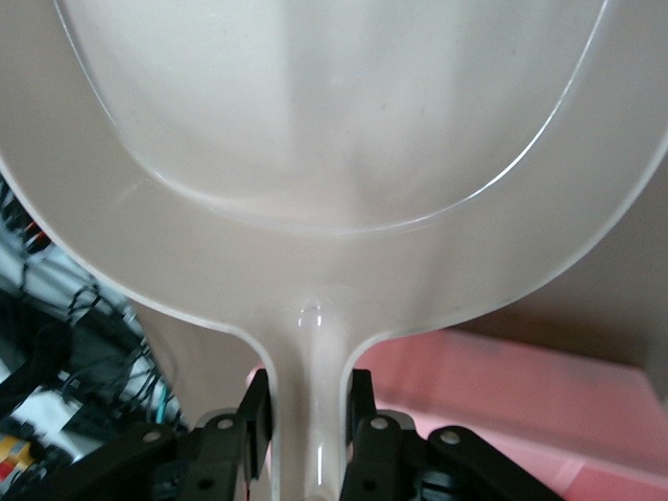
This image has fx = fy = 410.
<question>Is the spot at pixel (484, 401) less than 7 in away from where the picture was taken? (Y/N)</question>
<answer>N</answer>
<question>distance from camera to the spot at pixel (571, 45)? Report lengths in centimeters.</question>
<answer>13.8 cm</answer>
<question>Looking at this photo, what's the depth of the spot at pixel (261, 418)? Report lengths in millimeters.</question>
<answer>133 mm</answer>
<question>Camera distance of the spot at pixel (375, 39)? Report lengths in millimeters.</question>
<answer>146 mm</answer>
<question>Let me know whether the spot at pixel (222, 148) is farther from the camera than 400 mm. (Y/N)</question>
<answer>N</answer>
